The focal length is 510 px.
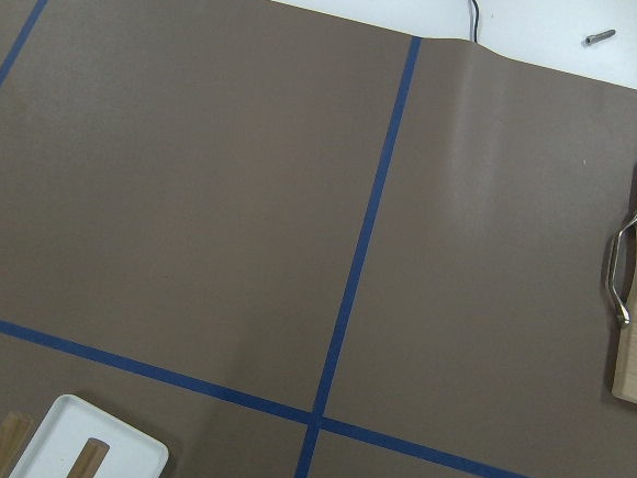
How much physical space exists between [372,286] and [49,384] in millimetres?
291

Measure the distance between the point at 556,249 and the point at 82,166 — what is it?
0.456 m

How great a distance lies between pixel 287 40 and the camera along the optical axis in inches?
21.21

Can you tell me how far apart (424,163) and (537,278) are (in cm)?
15.0

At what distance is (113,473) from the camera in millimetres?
412

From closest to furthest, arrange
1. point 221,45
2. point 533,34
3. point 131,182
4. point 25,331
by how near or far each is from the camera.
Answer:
point 25,331 < point 131,182 < point 221,45 < point 533,34

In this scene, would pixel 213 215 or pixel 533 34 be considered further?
pixel 533 34

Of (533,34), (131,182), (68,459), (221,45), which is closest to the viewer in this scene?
(68,459)

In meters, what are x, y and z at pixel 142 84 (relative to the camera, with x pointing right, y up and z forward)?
(-0.180, 0.158, 0.520)

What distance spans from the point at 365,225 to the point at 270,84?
7.02 inches

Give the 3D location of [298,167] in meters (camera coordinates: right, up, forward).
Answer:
(-0.020, 0.069, 0.496)

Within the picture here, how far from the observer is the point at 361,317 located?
45.5 centimetres

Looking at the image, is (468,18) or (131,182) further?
(468,18)

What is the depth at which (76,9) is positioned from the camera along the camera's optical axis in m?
0.545

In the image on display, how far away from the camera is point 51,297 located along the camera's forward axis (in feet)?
1.490

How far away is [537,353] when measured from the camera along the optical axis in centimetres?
44.8

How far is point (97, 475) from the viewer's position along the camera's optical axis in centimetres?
41.1

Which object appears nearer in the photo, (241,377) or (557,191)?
(241,377)

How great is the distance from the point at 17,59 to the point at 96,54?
0.267ft

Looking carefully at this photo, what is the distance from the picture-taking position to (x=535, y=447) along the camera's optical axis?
0.425 meters

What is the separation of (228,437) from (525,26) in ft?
2.026

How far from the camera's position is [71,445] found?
16.42 inches

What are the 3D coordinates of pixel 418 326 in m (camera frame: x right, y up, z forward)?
(0.089, -0.078, 0.453)
